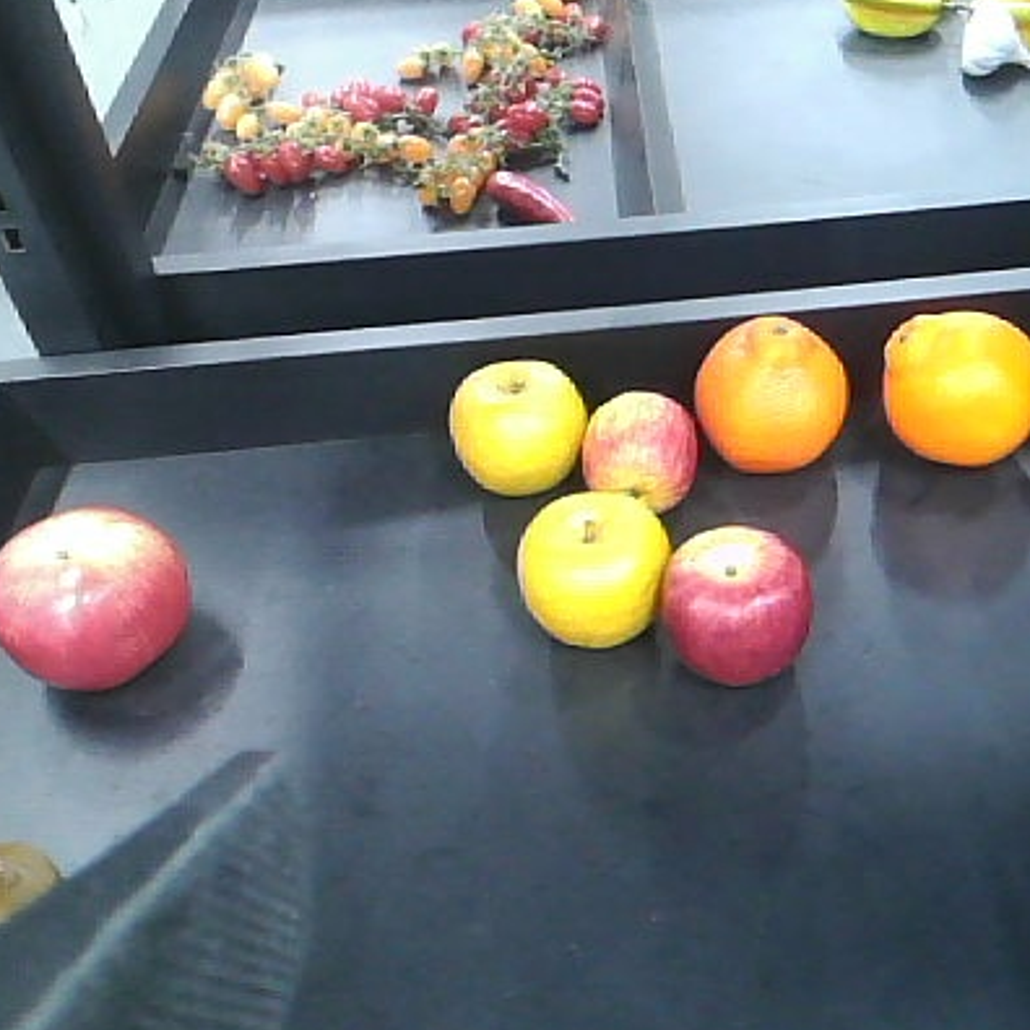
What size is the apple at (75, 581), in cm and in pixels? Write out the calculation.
Real size ≈ 9.0 cm
Opposite edges: (24, 530), (155, 661)
Size in pixels = √((155 − 24)² + (661 − 530)²) = 185 px
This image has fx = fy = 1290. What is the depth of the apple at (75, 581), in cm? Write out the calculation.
Distance = focal length × real size ÷ size in pixels = 1290 × 9.0 ÷ 185 = 62.8 cm
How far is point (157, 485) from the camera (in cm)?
79.5
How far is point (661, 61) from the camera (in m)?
1.209
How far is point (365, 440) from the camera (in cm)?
82.1
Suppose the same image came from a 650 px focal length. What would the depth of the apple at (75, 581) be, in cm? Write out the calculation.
Distance = focal length × real size ÷ size in pixels = 650 × 9.0 ÷ 185 = 31.6 cm
